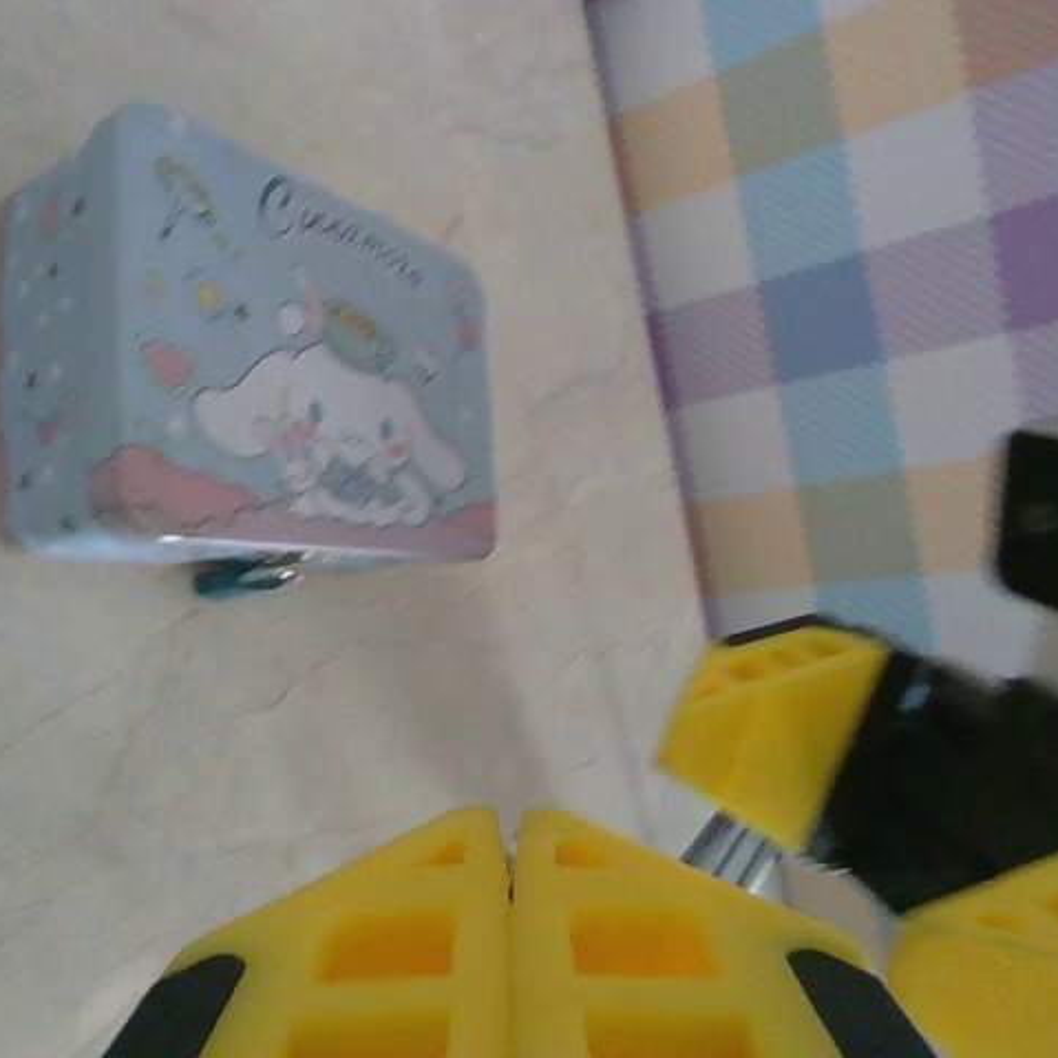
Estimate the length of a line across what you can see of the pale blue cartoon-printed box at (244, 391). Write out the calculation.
Physical span ≈ 12.9 cm
Endpoints: (244, 151), (244, 553)
Span in the image = 553 − 151 = 402 px
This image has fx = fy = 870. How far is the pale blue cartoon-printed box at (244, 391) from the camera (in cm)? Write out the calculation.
Depth = focal length × physical span ÷ span in the image = 870 × 12.9 ÷ 402 = 27.9 cm
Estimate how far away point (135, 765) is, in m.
0.301
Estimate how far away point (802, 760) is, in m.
0.206
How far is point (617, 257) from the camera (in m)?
0.687
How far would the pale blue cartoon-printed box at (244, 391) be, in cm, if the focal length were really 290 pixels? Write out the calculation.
Depth = focal length × physical span ÷ span in the image = 290 × 12.9 ÷ 402 = 9.3 cm
